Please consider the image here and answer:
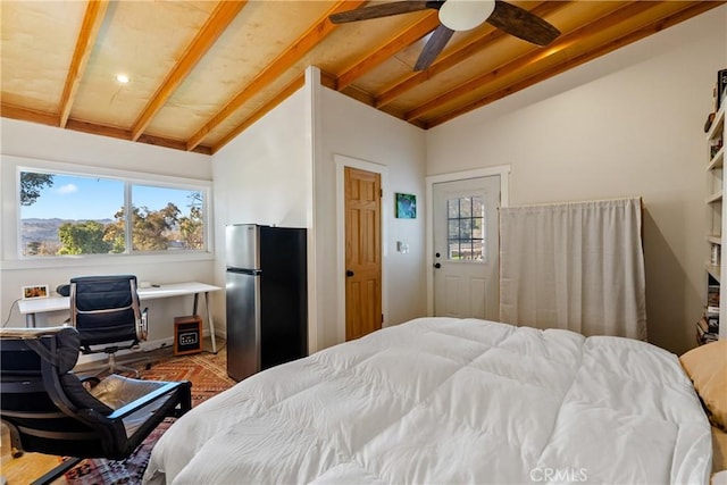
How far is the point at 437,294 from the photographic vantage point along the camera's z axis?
14.4ft

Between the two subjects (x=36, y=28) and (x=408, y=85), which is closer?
(x=36, y=28)

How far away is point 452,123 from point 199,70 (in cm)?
293

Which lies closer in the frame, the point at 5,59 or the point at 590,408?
the point at 590,408

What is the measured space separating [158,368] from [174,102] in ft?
9.00

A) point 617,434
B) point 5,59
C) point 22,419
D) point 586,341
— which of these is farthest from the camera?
point 5,59

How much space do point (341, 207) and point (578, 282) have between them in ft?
7.91

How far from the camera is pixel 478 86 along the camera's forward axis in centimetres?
355

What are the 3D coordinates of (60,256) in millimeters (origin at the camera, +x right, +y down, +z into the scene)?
(-3169, 143, 3418)

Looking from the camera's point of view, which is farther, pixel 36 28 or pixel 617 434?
pixel 36 28

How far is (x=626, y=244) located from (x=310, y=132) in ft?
9.88

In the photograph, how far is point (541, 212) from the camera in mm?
3328

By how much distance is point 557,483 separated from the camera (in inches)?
34.8

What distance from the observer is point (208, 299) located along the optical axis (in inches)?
157

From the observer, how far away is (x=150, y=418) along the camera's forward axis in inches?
64.3

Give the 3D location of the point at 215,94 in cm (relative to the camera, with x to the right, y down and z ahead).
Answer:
(-150, -150, 331)

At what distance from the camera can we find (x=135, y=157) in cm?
396

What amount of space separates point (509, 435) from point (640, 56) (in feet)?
12.0

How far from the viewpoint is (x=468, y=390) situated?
1343mm

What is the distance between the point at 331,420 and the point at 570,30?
365cm

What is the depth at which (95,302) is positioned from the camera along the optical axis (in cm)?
283

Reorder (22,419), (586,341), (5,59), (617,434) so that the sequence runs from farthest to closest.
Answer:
1. (5,59)
2. (586,341)
3. (22,419)
4. (617,434)

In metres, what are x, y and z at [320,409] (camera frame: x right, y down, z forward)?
(-0.16, 0.63, 1.24)
